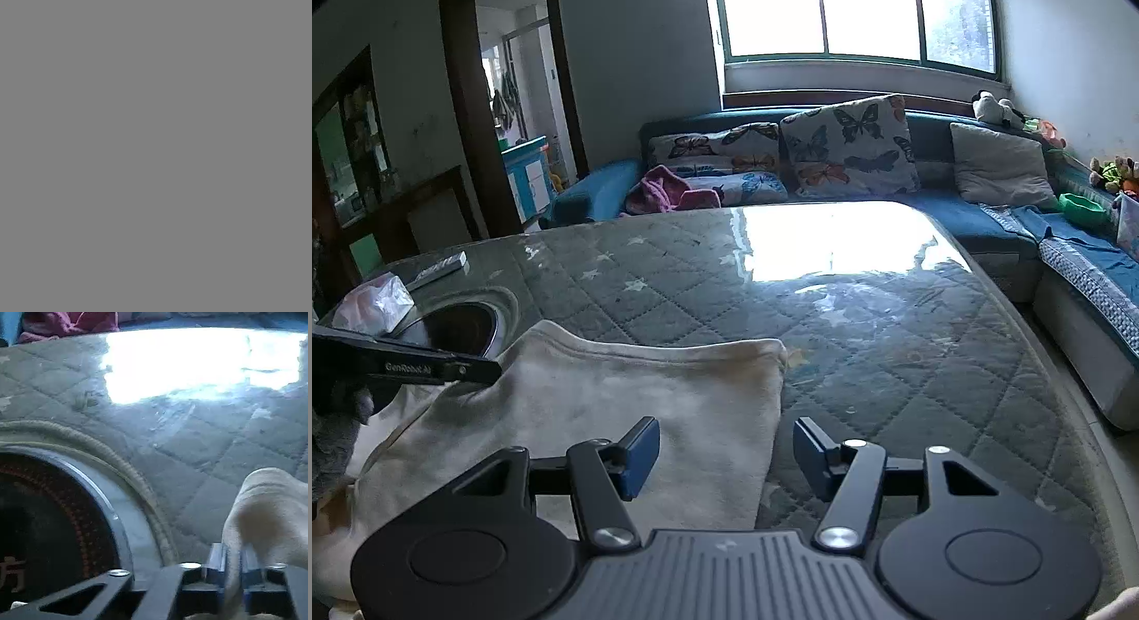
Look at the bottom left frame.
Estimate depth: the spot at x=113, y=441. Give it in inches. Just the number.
10.0

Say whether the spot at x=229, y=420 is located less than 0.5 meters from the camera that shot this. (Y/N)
Y

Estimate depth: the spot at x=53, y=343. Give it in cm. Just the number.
40.1

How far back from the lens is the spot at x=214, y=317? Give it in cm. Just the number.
146.7

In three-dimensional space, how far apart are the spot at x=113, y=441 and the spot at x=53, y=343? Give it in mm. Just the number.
230

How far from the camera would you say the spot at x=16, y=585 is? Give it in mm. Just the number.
170

